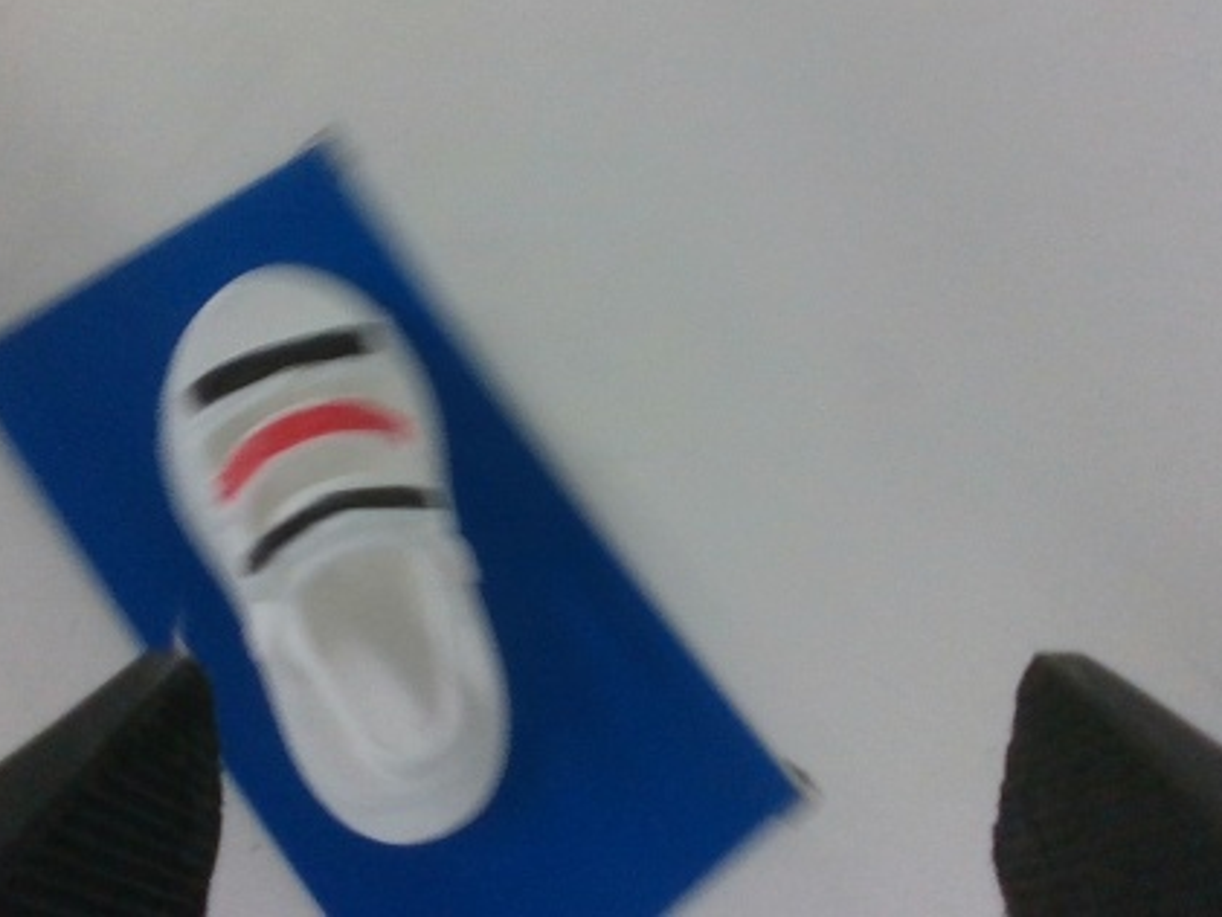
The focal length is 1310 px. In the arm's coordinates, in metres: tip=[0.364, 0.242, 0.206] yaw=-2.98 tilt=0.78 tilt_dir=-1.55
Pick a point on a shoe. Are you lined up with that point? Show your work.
Shoe: pixel (329, 555)
Spot straight below the gripper: (463, 890)
Offset right in the picture ≈ -0.031 m
Offset up in the picture ≈ 0.055 m
Picture right, in the arm's axes = (cos(yaw), sin(yaw)) = (cos(-2.98), sin(-2.98)) = (-0.987, -0.161)
Picture up, in the arm's axes = (-sin(yaw), cos(yaw)) = (0.161, -0.987)
Move = offset right × picture right + offset up × picture up = -0.031 × (-0.987, -0.161) + 0.055 × (0.161, -0.987) = (0.039, -0.049) m
New position = tip + move = (0.364, 0.242) + (0.039, -0.049) = (0.403, 0.193) m
Distance to move = √(0.039² + (-0.049)²) = 0.063 m
Lined up (within 0.02 m)? 0.063 ≥ 0.02, so no
